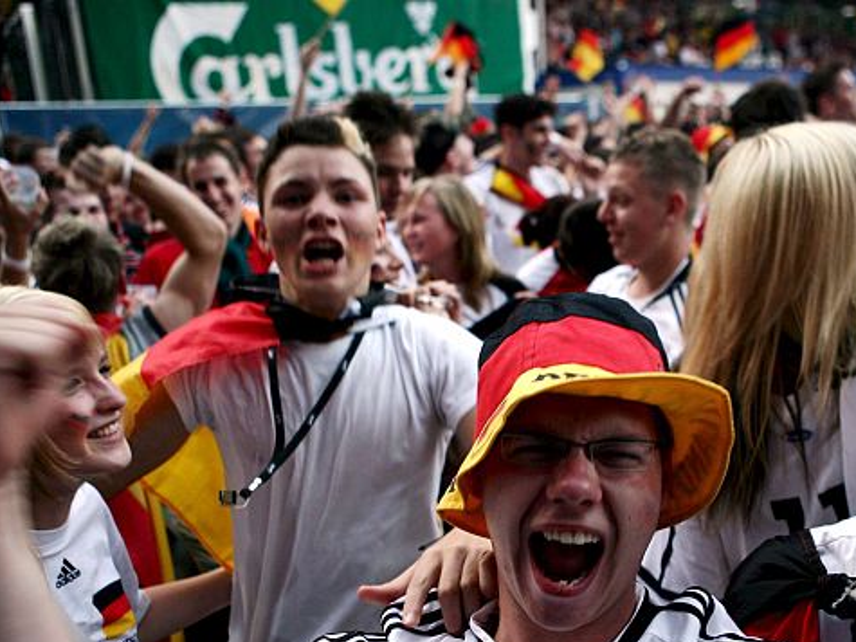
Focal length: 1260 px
- Camera-to-eyeglasses range?
- Approx. 1.03 m
- Guess the length of the eyeglasses.
- Approx. 0.13 m
